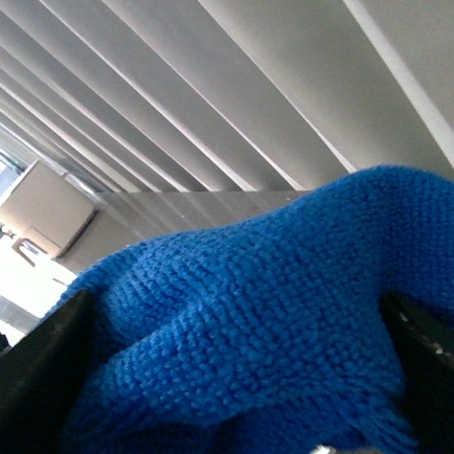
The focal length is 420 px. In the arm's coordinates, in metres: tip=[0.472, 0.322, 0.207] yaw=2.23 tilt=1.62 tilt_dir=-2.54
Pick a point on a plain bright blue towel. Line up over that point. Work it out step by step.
Plain bright blue towel: at (242, 339)
Spot straight below the gripper: (225, 301)
Error right in the picture ≈ 0.010 m
Error up in the picture ≈ -0.027 m
Picture right, in the arm's axes = (cos(yaw), sin(yaw)) = (cos(2.23), sin(2.23)) = (-0.612, 0.790)
Picture up, in the arm's axes = (-sin(yaw), cos(yaw)) = (-0.790, -0.612)
Move = error right · picture right + error up · picture up = 0.010 · (-0.612, 0.790) + (-0.027) · (-0.790, -0.612) = (0.015, 0.024) m
New position = tip + move = (0.472, 0.322) + (0.015, 0.024) = (0.487, 0.346) m
Distance to move = √(0.015² + 0.024²) = 0.028 m
Lined up already (within 0.02 m)? 0.028 ≥ 0.02, so no
